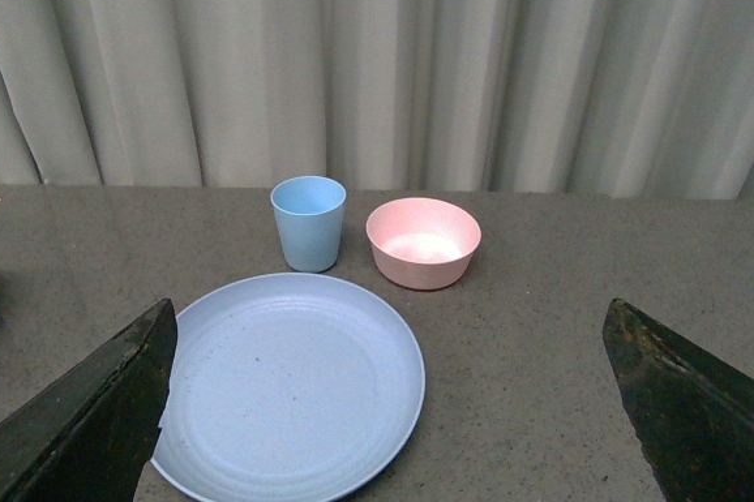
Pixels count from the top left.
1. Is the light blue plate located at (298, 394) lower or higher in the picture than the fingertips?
Lower.
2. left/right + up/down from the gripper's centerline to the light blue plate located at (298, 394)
Left: 40 mm, down: 273 mm.
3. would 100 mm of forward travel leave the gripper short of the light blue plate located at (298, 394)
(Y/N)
Y.
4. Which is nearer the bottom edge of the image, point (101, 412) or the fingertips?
Point (101, 412).
